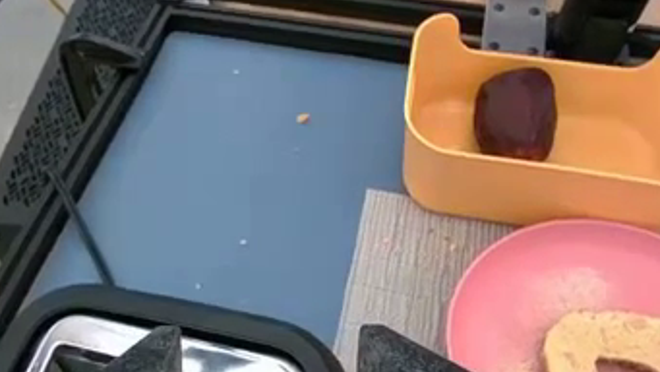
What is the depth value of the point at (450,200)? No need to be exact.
It's about 45 centimeters away.

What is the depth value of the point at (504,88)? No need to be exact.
It's about 50 centimeters away.

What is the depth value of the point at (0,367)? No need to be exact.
It's about 19 centimeters away.

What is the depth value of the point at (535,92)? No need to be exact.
It's about 50 centimeters away.

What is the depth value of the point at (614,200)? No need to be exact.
It's about 43 centimeters away.

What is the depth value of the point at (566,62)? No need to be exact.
It's about 52 centimeters away.

